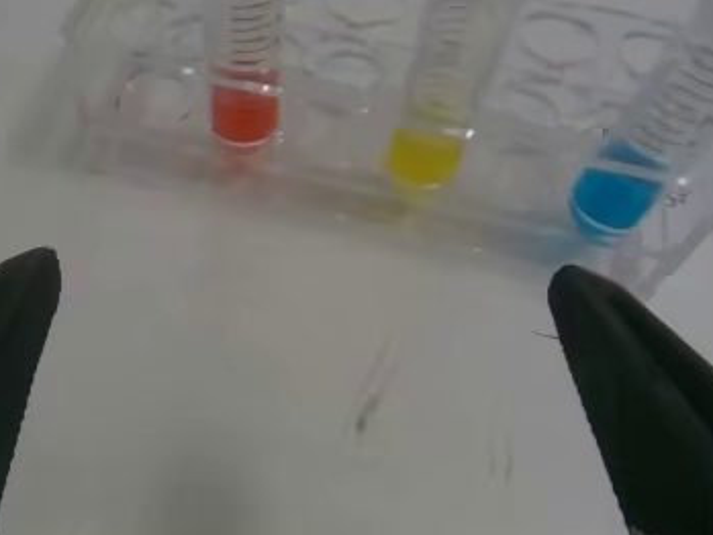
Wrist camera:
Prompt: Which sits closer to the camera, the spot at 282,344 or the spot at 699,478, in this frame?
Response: the spot at 699,478

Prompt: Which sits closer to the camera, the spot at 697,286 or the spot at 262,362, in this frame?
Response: the spot at 262,362

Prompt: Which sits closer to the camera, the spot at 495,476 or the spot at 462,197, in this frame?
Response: the spot at 495,476

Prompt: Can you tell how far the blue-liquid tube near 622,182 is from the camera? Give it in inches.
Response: 10.2 inches

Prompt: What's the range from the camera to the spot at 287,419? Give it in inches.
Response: 9.5 inches

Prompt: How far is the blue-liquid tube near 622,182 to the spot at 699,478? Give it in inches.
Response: 7.4 inches

